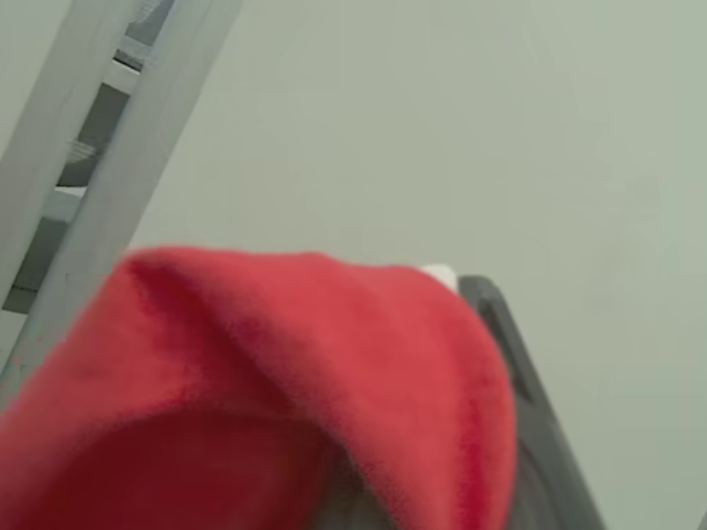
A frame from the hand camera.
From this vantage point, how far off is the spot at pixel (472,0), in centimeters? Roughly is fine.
The spot at pixel (472,0) lies at roughly 53cm from the camera.
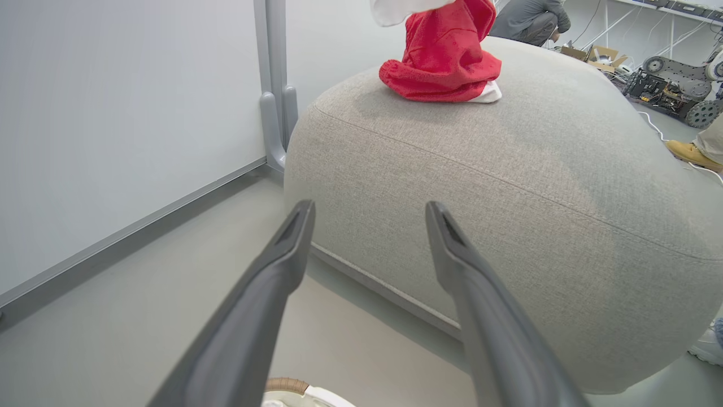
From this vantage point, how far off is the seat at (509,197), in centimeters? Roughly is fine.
The seat at (509,197) lies at roughly 29cm from the camera.
